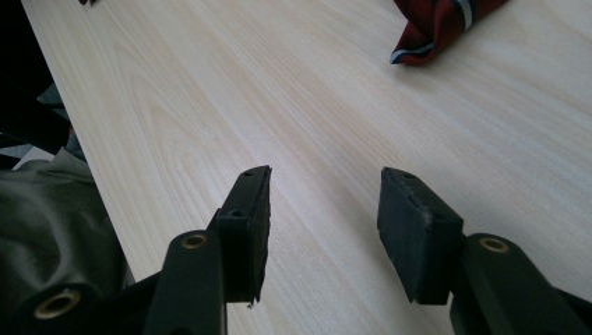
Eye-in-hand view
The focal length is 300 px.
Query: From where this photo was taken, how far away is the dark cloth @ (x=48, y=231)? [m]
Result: 0.258
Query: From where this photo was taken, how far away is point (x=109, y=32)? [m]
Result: 0.263
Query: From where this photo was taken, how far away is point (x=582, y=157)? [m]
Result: 0.117
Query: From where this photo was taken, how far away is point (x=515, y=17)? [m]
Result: 0.139
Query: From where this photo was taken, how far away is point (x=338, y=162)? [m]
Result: 0.155
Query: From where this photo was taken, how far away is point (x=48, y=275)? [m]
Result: 0.244
